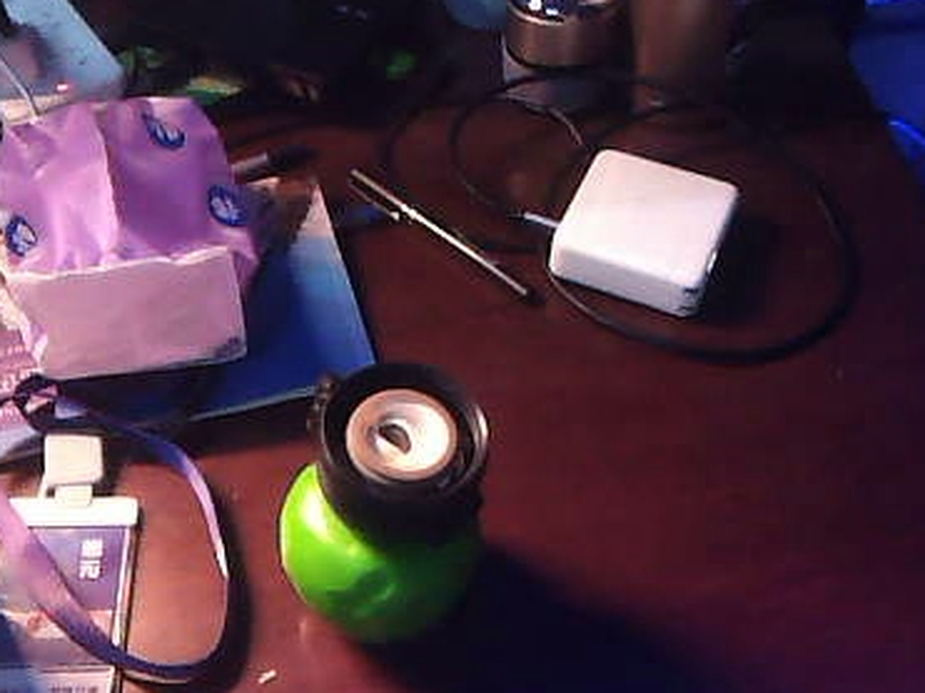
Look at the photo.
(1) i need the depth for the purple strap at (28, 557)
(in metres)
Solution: About 0.498 m.
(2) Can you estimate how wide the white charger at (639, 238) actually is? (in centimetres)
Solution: About 7.9 cm.
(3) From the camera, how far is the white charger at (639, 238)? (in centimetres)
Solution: About 57.6 cm.
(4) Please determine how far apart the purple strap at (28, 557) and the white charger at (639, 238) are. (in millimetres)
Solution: About 334 mm.
